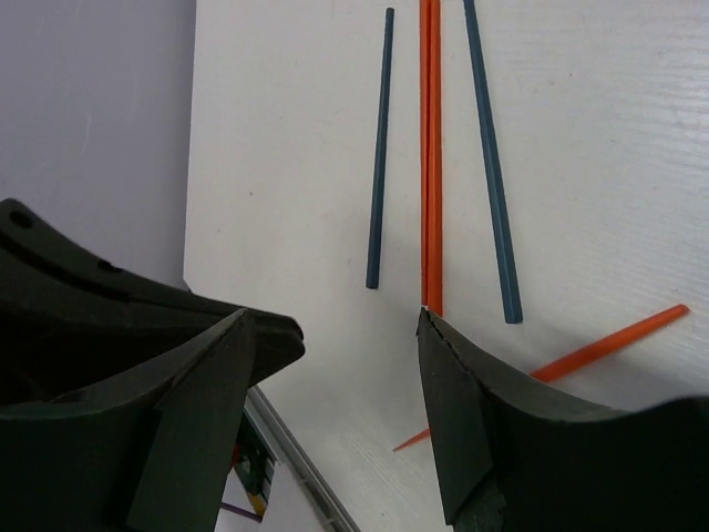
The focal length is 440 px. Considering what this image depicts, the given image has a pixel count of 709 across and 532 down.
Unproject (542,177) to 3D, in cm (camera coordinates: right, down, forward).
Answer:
(8.9, -4.5, 20.6)

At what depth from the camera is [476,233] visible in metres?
0.239

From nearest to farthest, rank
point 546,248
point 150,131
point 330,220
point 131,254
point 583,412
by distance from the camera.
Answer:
1. point 583,412
2. point 546,248
3. point 330,220
4. point 150,131
5. point 131,254

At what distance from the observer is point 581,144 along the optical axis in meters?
0.190

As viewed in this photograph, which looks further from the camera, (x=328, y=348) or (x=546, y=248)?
(x=328, y=348)

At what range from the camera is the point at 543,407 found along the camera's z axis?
7.0 centimetres

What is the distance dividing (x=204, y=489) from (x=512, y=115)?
208 mm

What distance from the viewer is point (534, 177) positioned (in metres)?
0.209

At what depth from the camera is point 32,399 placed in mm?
138

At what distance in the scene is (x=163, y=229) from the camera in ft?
2.398

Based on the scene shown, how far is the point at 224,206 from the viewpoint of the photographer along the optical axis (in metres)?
0.555

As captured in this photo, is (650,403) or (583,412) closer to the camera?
(583,412)

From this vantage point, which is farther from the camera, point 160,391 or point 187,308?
point 187,308

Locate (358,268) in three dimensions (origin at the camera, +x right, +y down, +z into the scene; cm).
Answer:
(0.3, -0.3, 33.0)

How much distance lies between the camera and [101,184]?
657 mm

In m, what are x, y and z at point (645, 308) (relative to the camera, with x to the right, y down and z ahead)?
(0.117, 0.015, 0.173)

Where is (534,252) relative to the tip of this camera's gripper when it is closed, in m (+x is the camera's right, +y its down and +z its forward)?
(0.094, -0.027, 0.062)

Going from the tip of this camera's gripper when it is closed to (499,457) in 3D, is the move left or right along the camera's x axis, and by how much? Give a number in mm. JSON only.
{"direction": "right", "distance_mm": 30}

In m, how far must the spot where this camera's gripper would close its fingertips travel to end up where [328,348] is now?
0.227

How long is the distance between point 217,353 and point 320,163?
277mm

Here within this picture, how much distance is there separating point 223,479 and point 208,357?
38mm

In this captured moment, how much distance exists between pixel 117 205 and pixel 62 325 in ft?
2.050

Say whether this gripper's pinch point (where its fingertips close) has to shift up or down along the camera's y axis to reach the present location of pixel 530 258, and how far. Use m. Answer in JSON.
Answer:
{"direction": "up", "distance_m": 0.023}

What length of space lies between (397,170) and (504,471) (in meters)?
0.241

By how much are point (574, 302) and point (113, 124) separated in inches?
26.60

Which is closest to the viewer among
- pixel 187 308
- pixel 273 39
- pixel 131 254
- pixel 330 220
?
pixel 187 308

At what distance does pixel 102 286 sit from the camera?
0.512 feet
